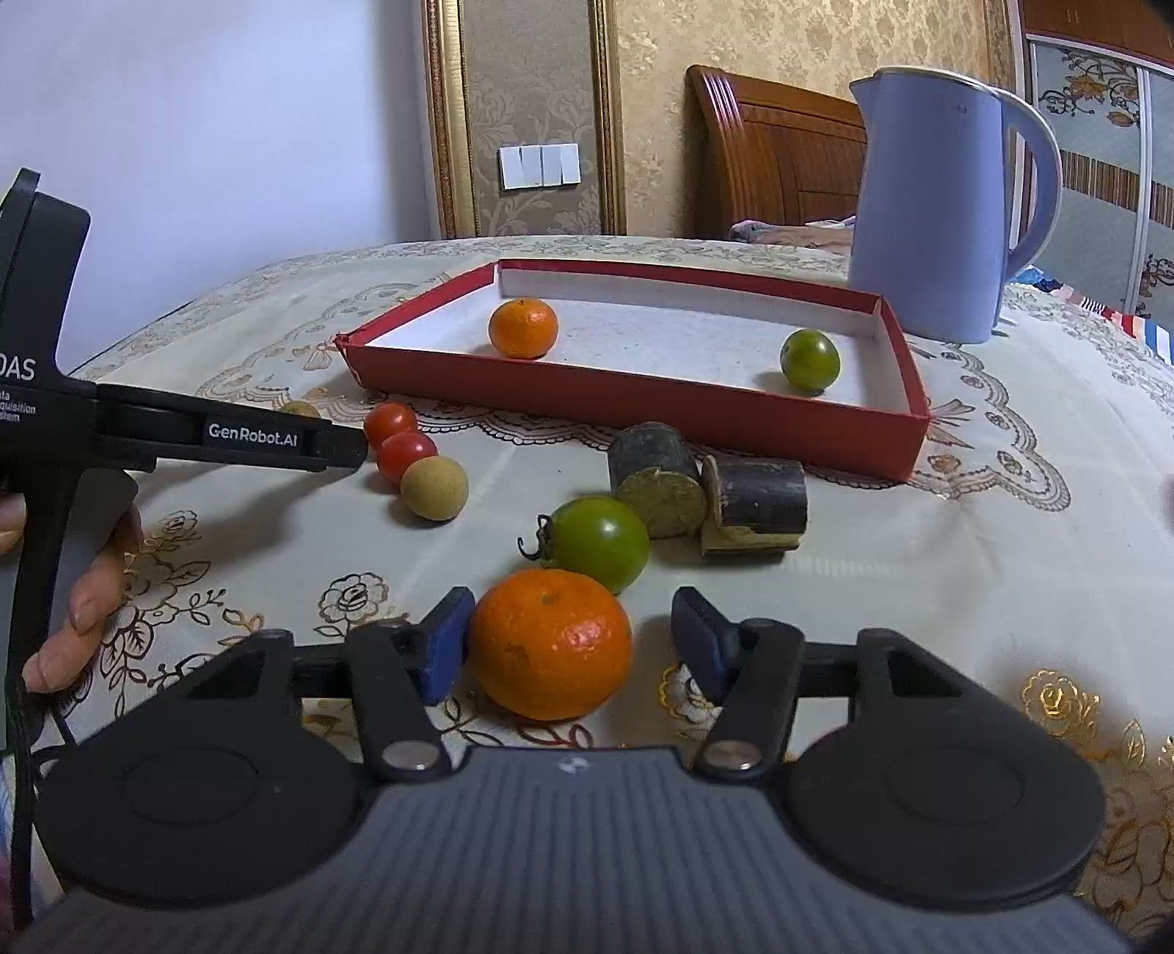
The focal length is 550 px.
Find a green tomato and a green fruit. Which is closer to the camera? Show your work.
Green tomato: pixel (600, 541), depth: about 15.9 cm
Green fruit: pixel (809, 358), depth: about 26.7 cm
Depths: 15.9 < 26.7
Closer to the camera: green tomato
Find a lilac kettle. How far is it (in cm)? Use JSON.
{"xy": [938, 205], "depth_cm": 32.3}
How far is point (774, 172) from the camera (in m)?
1.161
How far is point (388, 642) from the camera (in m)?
0.086
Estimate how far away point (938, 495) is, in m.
0.203
